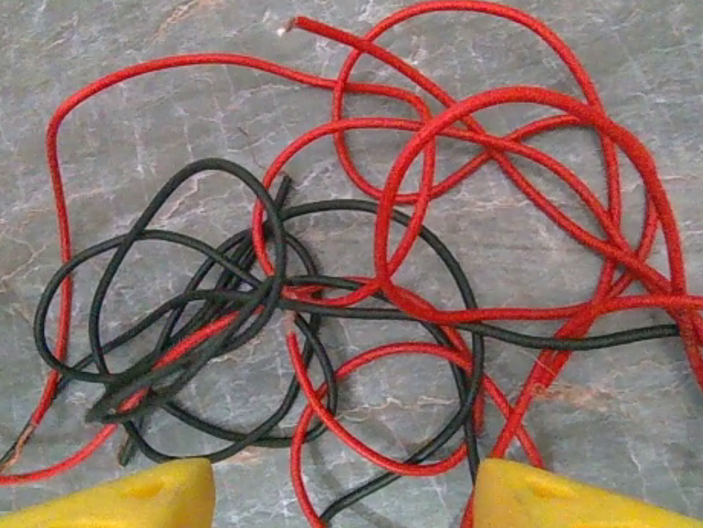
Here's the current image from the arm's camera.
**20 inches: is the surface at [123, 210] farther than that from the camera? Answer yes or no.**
No

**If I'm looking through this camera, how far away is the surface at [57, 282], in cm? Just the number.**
21.0

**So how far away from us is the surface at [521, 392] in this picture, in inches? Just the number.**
6.5

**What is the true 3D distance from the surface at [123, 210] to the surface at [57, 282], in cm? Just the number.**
3.5

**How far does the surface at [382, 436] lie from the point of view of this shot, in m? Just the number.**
0.185

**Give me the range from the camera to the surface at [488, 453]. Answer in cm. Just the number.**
16.4

